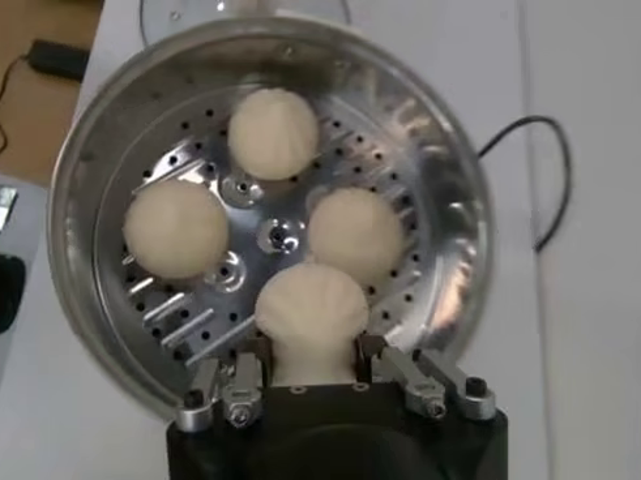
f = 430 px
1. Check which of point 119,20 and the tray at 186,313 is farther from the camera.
I'd go with point 119,20.
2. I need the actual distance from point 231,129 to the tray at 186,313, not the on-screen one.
Approximately 14.8 cm.
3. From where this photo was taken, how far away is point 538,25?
Roughly 63.0 cm.
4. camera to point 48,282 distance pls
Looks like 44.8 cm.
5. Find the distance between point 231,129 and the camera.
Around 33.2 cm.
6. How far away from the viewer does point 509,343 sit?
55.6 cm.
